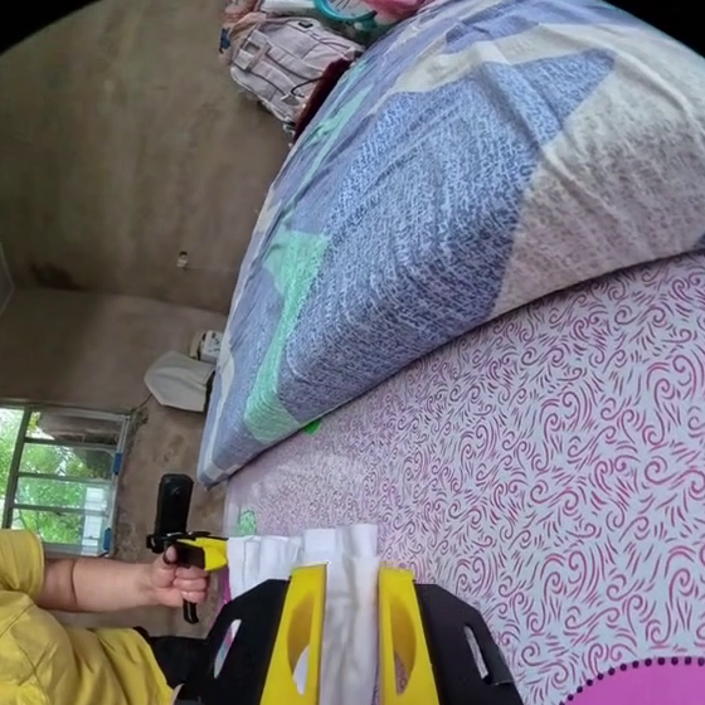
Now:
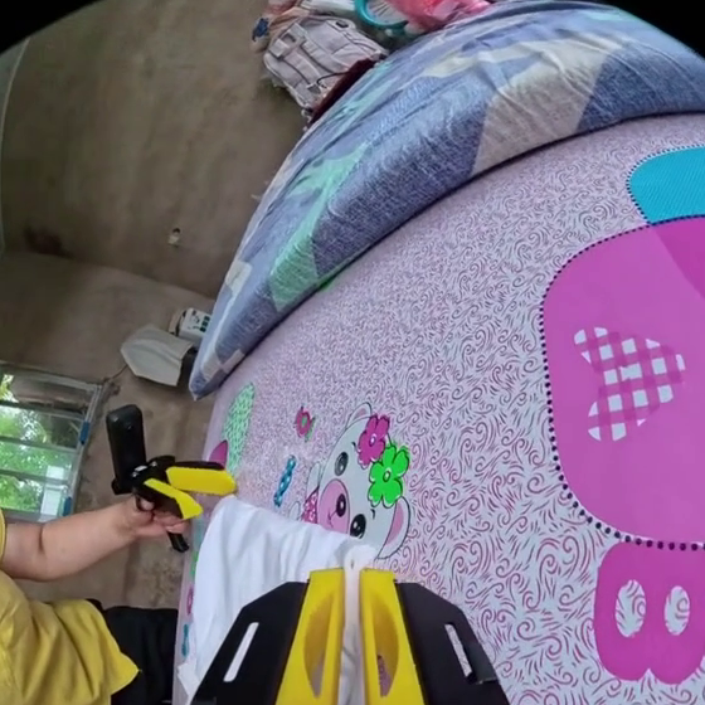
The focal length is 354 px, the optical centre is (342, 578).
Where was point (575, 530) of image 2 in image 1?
moved
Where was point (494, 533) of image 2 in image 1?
moved
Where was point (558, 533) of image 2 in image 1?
moved
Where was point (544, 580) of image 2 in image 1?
moved
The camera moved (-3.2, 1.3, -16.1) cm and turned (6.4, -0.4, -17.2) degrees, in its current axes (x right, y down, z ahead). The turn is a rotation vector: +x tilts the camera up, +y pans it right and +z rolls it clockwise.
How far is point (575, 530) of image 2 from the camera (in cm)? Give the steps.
Match in image 1: it moved, so can't triangulate
Depth by eye ≈ 11.2 cm
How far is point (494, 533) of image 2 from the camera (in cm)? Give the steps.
Match in image 1: it moved, so can't triangulate
Depth by eye ≈ 14.1 cm
